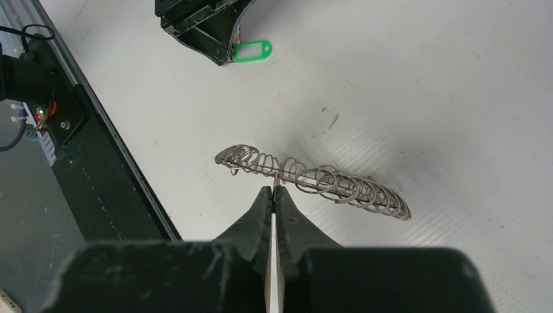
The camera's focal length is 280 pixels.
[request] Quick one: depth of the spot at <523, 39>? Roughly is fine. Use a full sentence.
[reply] The distance between the lens and the spot at <523, 39> is 23 cm.
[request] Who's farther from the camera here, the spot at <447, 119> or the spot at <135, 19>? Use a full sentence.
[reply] Comparing the spot at <447, 119> with the spot at <135, 19>, the object at greater depth is the spot at <135, 19>.
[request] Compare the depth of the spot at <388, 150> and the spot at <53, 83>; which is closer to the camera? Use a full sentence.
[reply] Weighing the spot at <388, 150> against the spot at <53, 83> for camera distance, the nearer is the spot at <388, 150>.
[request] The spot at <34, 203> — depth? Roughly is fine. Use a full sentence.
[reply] Relative to the camera, the spot at <34, 203> sits at a depth of 47 cm.
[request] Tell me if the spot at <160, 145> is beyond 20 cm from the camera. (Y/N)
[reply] Y
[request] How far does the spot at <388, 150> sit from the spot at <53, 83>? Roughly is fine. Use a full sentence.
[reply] The distance of the spot at <53, 83> from the spot at <388, 150> is about 50 cm.
